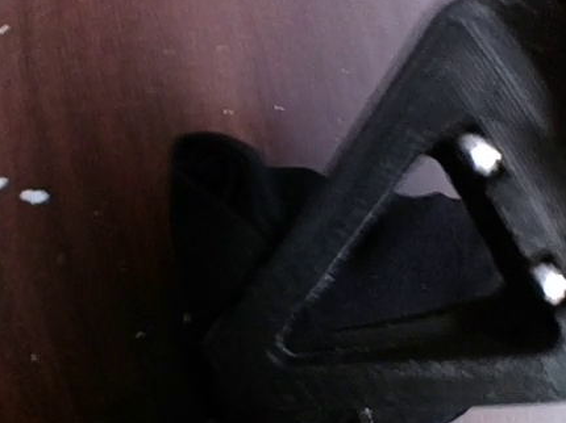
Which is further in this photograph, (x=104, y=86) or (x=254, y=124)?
(x=254, y=124)

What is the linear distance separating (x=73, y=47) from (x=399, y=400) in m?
0.089

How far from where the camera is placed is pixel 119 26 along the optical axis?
8.5cm

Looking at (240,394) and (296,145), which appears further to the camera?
(296,145)

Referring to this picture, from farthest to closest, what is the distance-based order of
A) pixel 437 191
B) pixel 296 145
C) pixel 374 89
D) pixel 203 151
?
pixel 437 191 → pixel 374 89 → pixel 296 145 → pixel 203 151

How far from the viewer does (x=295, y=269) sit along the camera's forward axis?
0.074 meters

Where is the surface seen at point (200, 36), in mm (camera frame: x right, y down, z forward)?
(-20, -42, 101)

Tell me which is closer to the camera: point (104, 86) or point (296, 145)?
point (104, 86)

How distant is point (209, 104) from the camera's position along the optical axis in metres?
0.102

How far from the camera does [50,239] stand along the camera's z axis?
7.4 centimetres

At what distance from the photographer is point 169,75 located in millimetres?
94

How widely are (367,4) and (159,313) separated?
0.133 meters

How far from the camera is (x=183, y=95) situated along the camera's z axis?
97 millimetres

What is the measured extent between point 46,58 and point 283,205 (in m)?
0.059

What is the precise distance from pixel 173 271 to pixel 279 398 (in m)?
0.035

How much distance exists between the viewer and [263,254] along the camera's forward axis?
0.085 metres

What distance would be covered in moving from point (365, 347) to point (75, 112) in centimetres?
7.0

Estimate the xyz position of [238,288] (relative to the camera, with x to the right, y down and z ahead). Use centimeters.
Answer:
(-0.8, 1.5, 8.3)

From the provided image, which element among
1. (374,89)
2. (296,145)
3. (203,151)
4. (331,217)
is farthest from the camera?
(374,89)

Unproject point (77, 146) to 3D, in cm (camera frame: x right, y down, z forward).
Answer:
(-3.9, -1.2, 7.9)

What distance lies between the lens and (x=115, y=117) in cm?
8.5

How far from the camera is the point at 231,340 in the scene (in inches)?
3.25
